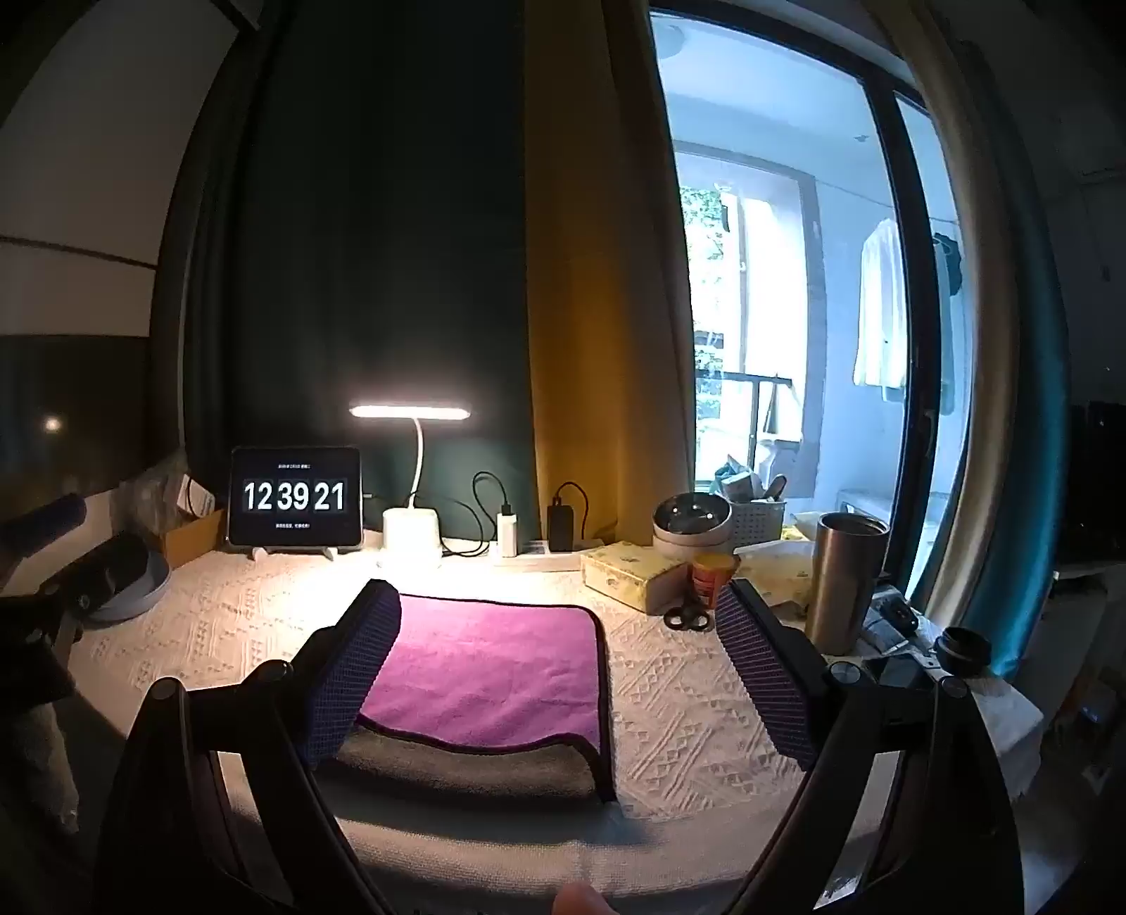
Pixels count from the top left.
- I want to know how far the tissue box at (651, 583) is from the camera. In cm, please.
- 51.9 cm
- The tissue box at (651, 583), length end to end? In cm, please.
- 14.8 cm
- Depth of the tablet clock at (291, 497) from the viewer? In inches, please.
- 24.9 in
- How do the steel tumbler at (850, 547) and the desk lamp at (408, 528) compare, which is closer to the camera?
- The steel tumbler
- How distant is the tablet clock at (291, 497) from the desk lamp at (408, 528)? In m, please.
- 0.219 m
